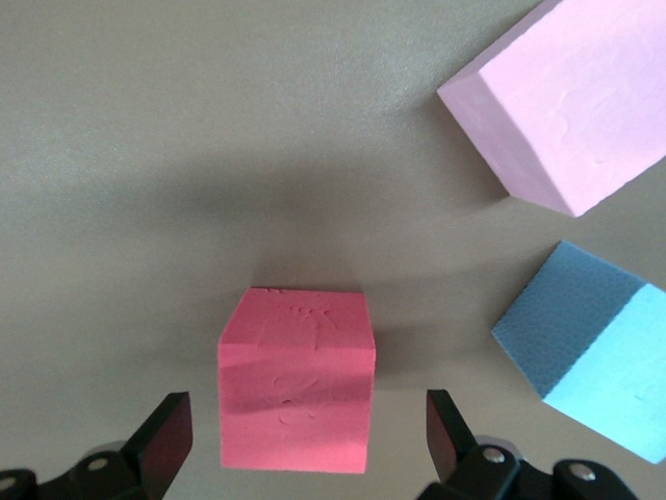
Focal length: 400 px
Input: Give me the difference in range between point (x=426, y=280) and point (x=249, y=31), the first being farther. Give it in cm.
Output: approximately 3.1 centimetres
Input: Could you estimate how far point (x=485, y=181) is from the camera? Give it in cm.
Output: approximately 18.9 centimetres
Input: Tell me how far into the scene point (x=528, y=302) sits, measured from the camera. Give it in cm.
Output: approximately 19.4 centimetres
Input: Is point (x=388, y=286) more distant from the camera than 9 centimetres? Reply YES or NO.
Output: YES
Input: How far is point (x=210, y=69) from where the picture was taken? Give it in cm.
Output: approximately 17.8 centimetres
